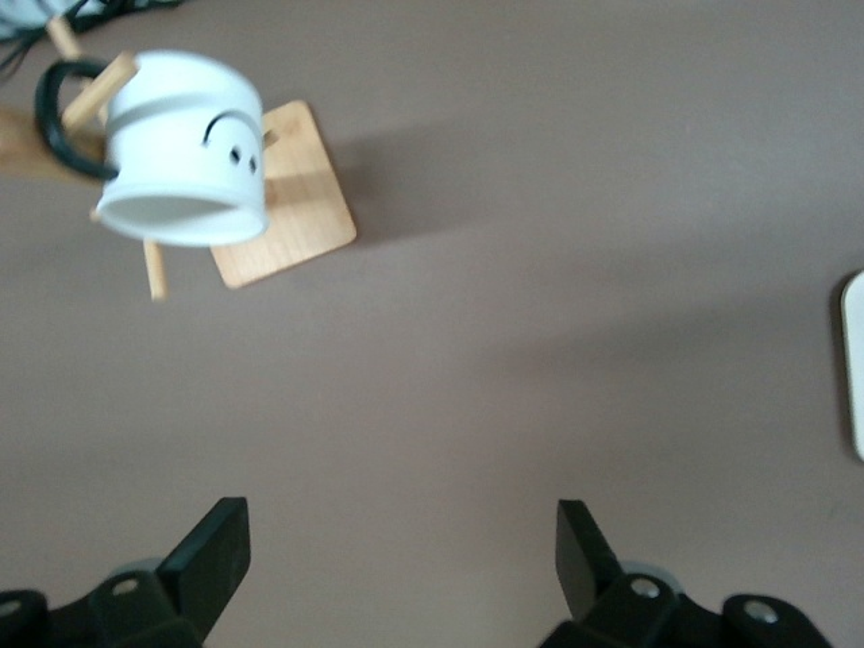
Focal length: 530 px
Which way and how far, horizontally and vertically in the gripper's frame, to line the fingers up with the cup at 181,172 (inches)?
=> Move the gripper 4.8 inches left and 5.3 inches up.
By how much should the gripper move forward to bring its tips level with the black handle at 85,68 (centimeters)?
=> 11.5 centimeters in the pointing direction.
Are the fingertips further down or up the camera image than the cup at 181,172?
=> In the camera image, the fingertips appear further down.
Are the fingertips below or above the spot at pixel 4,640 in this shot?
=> The fingertips appear above the spot at pixel 4,640 in the shot.
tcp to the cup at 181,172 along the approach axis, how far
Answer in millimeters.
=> Estimated 119 millimeters.
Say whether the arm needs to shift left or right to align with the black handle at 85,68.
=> Left, judging by the image.
